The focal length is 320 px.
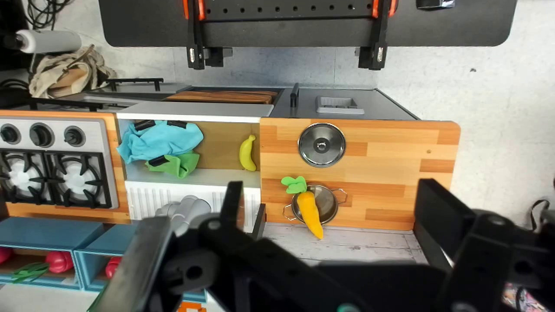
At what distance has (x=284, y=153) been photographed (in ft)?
2.200

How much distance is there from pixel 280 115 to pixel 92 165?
44.8 centimetres

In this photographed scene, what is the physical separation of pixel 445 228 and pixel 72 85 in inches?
53.04

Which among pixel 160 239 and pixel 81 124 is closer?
pixel 160 239

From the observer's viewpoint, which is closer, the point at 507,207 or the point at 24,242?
the point at 24,242

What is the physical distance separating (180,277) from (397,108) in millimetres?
768

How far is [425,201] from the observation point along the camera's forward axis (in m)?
0.151

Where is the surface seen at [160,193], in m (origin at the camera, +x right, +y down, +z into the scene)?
(-0.278, 0.089, 0.762)

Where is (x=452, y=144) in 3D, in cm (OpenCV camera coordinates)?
(33.9, -2.2, 61.3)

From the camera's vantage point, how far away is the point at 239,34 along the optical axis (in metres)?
0.476

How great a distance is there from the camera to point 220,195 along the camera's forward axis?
73.9 centimetres

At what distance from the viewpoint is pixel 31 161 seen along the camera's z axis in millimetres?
739

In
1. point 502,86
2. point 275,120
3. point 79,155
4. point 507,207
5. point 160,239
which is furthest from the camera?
point 507,207

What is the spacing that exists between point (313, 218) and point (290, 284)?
58.7cm

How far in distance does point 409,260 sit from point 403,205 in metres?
0.117

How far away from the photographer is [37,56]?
1208mm

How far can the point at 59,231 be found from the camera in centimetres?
69.0

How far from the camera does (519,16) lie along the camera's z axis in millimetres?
987

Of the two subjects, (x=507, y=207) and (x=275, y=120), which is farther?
(x=507, y=207)

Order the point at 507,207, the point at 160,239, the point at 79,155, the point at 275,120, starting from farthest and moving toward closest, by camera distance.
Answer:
the point at 507,207 > the point at 79,155 > the point at 275,120 > the point at 160,239

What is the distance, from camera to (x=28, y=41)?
3.353 feet

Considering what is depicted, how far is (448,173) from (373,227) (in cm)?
19.0

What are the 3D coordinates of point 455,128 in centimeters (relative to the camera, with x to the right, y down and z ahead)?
(33.7, -5.2, 60.1)
